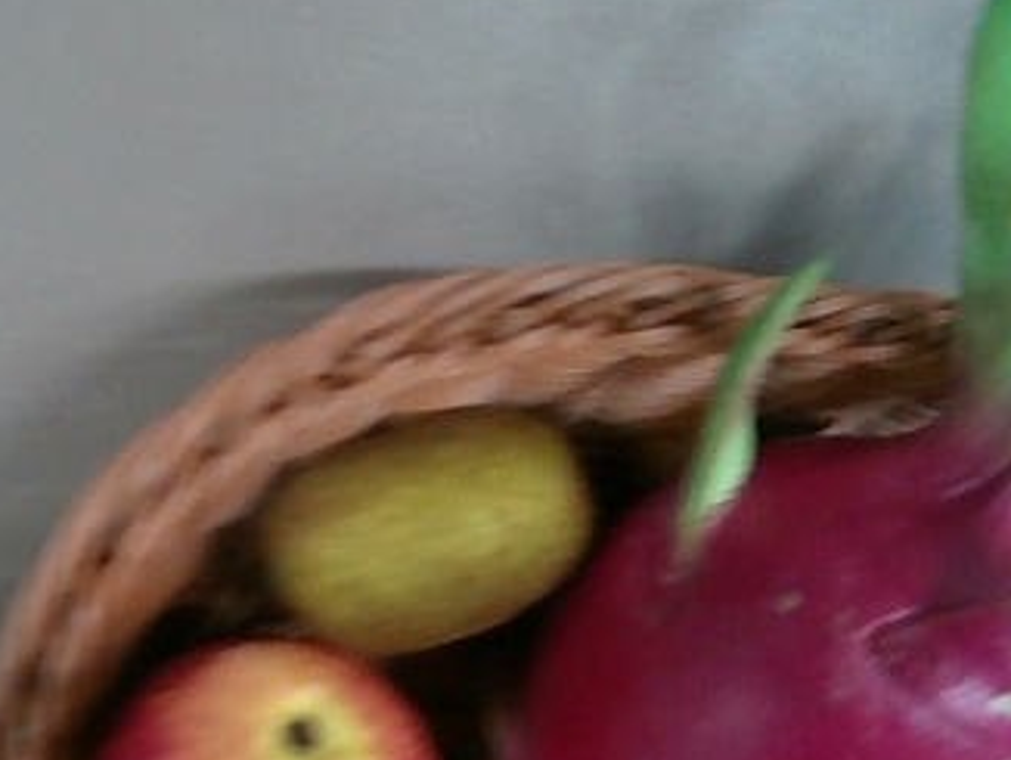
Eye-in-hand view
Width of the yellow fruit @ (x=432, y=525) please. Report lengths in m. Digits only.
0.04
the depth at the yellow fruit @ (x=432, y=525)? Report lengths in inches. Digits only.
9
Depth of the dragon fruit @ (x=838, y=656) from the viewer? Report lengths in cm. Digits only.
21
